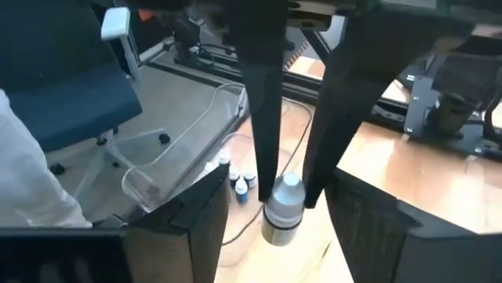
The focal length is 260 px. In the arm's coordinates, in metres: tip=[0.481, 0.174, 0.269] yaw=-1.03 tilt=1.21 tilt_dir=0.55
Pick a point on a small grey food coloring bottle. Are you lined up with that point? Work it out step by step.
Small grey food coloring bottle: pixel (280, 222)
Spot straight below the gripper: (275, 183)
Error right in the picture ≈ 0.002 m
Error up in the picture ≈ -0.014 m
Picture right, in the arm's axes = (cos(yaw), sin(yaw)) = (cos(-1.03), sin(-1.03)) = (0.515, -0.857)
Picture up, in the arm's axes = (-sin(yaw), cos(yaw)) = (0.857, 0.515)
Move = error right * picture right + error up * picture up = 0.002 * (0.515, -0.857) + (-0.014) * (0.857, 0.515) = (-0.011, -0.009) m
New position = tip + move = (0.481, 0.174) + (-0.011, -0.009) = (0.470, 0.165) m
Distance to move = sqrt((-0.011)^2 + (-0.009)^2) = 0.014 m
Lined up (within 0.02 m)? 0.014 < 0.02, so yes
